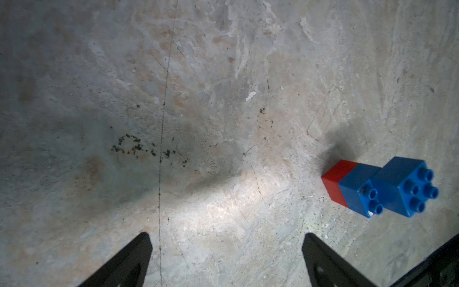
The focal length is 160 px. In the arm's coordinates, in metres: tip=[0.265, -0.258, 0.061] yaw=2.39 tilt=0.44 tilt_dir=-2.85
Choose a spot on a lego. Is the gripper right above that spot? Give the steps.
Lego: at (333, 175)
Spot straight below the gripper: (213, 200)
Gap right in the image ≈ 0.122 m
Gap up in the image ≈ 0.016 m
Image right, in the arm's axes = (cos(yaw), sin(yaw)) = (cos(2.39), sin(2.39)) = (-0.731, 0.683)
Image up, in the arm's axes = (-sin(yaw), cos(yaw)) = (-0.683, -0.731)
Move = gap right × image right + gap up × image up = 0.122 × (-0.731, 0.683) + 0.016 × (-0.683, -0.731) = (-0.100, 0.072) m
Target = tip + move = (0.265, -0.258) + (-0.100, 0.072) = (0.165, -0.186) m
Distance to move = √((-0.100)² + 0.072²) = 0.123 m
Lined up (within 0.02 m)? 0.123 ≥ 0.02, so no
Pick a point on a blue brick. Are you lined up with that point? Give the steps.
Blue brick: at (359, 192)
Spot straight below the gripper: (213, 200)
Gap right in the image ≈ 0.121 m
Gap up in the image ≈ 0.009 m
Image right, in the arm's axes = (cos(yaw), sin(yaw)) = (cos(2.39), sin(2.39)) = (-0.731, 0.683)
Image up, in the arm's axes = (-sin(yaw), cos(yaw)) = (-0.683, -0.731)
Move = gap right × image right + gap up × image up = 0.121 × (-0.731, 0.683) + 0.009 × (-0.683, -0.731) = (-0.095, 0.076) m
Target = tip + move = (0.265, -0.258) + (-0.095, 0.076) = (0.170, -0.182) m
Distance to move = √((-0.095)² + 0.076²) = 0.122 m
Lined up (within 0.02 m)? 0.122 ≥ 0.02, so no
